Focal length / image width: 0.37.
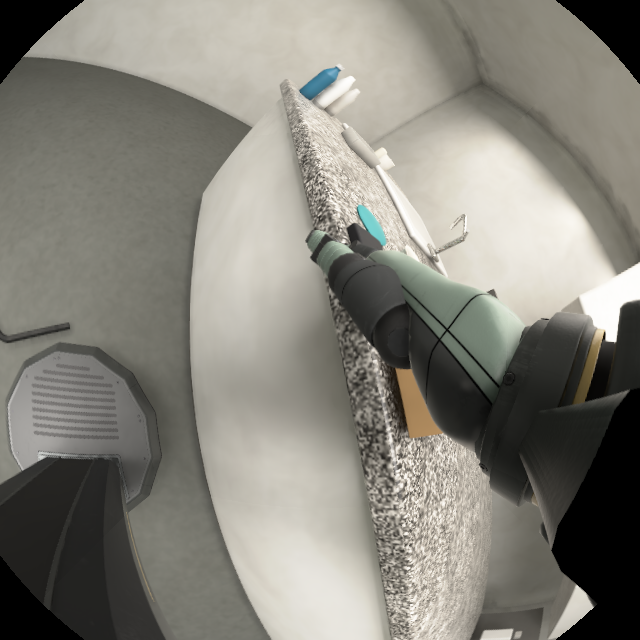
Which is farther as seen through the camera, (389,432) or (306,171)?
(306,171)

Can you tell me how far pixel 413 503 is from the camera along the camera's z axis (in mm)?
257

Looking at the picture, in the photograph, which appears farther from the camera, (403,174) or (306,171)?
(403,174)

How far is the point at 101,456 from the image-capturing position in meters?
0.386

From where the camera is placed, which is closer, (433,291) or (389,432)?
(433,291)

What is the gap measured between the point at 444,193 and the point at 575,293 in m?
1.546

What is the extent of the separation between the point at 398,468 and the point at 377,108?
11.027ft

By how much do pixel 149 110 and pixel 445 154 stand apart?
2907mm

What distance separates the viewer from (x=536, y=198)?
1.296m

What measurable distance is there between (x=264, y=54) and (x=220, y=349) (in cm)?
277.3

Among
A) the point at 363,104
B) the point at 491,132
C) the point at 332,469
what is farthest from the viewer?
the point at 363,104

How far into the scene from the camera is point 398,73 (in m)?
1.560

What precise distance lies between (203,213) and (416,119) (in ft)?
9.655

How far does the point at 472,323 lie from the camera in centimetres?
6.4

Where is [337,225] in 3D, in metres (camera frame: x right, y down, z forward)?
(0.029, -0.158, 0.379)

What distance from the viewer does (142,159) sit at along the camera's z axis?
3.245 ft

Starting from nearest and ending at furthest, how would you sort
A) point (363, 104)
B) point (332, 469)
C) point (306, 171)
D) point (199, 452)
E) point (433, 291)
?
point (433, 291), point (332, 469), point (306, 171), point (199, 452), point (363, 104)

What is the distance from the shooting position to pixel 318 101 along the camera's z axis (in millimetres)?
744

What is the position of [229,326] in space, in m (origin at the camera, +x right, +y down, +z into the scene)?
(-0.274, 0.020, 0.689)

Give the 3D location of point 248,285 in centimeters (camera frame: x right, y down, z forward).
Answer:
(-19.9, -9.6, 64.0)

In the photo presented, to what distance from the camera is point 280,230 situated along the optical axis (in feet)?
1.879

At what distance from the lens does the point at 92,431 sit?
1.311 feet

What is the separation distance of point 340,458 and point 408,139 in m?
3.272
